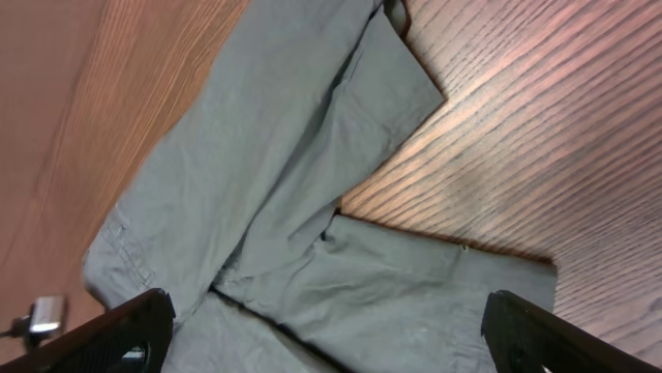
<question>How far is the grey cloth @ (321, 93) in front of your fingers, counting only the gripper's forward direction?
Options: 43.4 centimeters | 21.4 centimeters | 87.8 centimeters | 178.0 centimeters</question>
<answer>21.4 centimeters</answer>
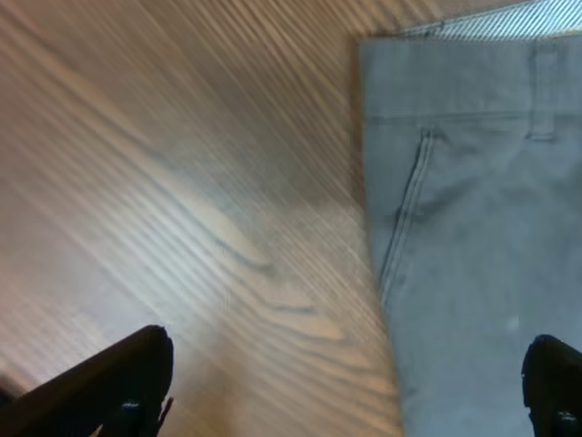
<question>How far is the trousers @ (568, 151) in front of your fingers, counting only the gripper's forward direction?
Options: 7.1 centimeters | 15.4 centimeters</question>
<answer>15.4 centimeters</answer>
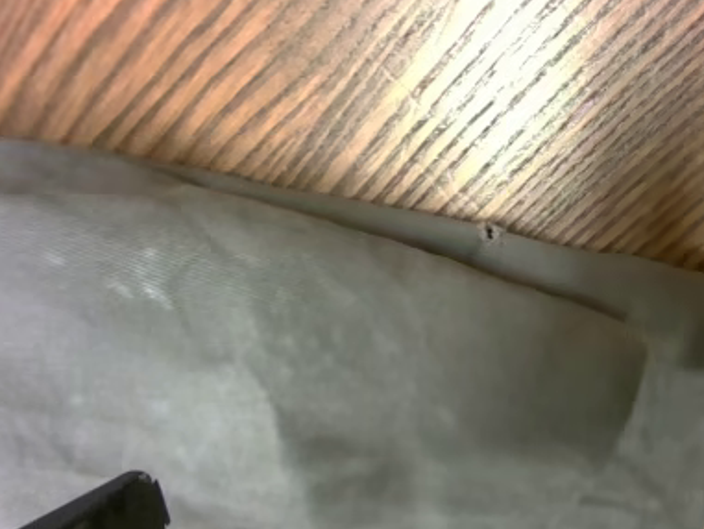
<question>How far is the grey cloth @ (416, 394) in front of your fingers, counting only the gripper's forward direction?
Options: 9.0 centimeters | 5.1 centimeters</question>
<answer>5.1 centimeters</answer>
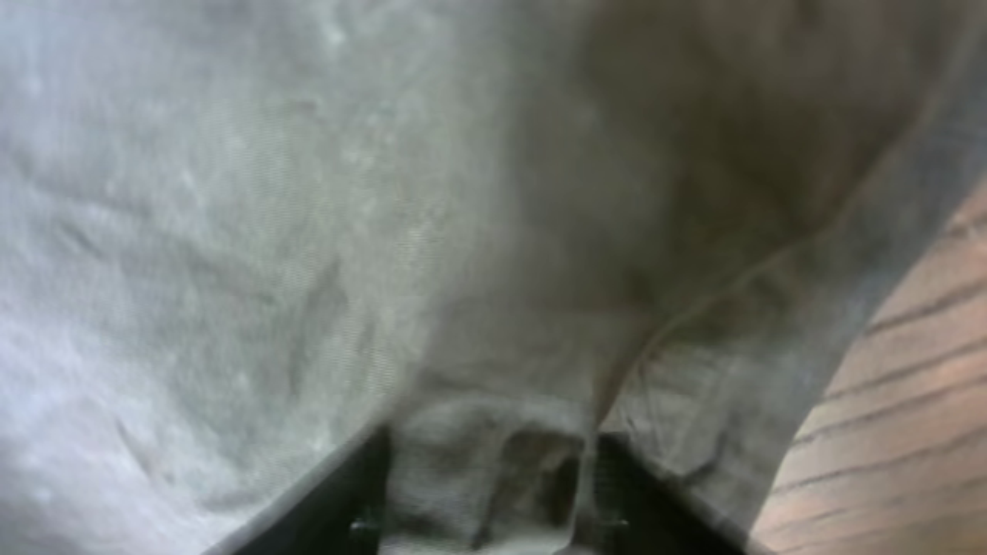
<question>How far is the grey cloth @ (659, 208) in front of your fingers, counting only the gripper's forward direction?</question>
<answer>2.0 centimeters</answer>
